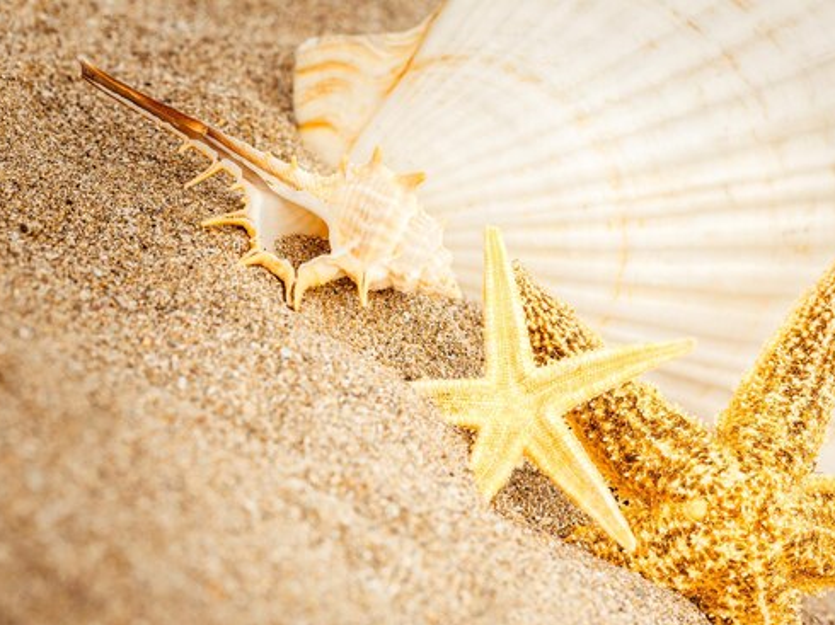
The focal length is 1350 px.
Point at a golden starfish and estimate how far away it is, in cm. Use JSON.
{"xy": [537, 399], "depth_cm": 22.1}
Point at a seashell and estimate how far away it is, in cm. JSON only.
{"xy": [312, 206], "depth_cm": 23.4}
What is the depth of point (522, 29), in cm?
26.5
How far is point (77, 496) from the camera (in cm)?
17.1
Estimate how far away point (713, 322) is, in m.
0.270
